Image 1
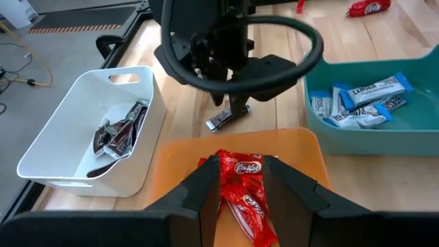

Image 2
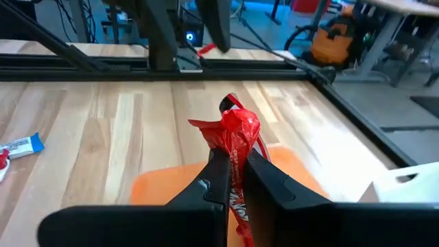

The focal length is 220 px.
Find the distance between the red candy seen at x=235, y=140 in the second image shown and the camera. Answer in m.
0.102 m
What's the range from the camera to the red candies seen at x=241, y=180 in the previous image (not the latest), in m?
0.276 m
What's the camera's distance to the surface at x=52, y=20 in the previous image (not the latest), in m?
3.059 m
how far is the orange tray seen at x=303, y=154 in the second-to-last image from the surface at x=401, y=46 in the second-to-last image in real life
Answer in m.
0.307 m
